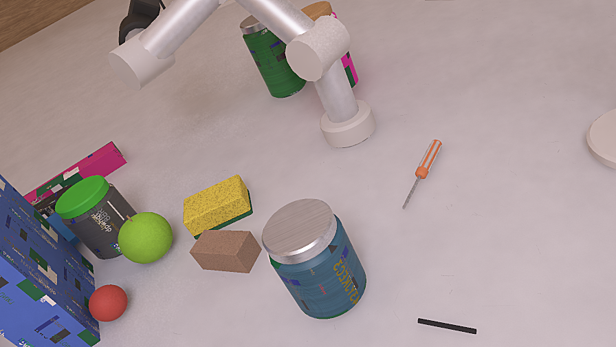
From the lens, the jar located at (95, 215) is about 594 millimeters away.
Point (27, 243) and the jar located at (95, 215) sit about 102 millimeters from each other.
The sponge located at (217, 206) has a depth from the camera of 578 millimeters.
Point (375, 200) has a depth from the camera of 524 millimeters.
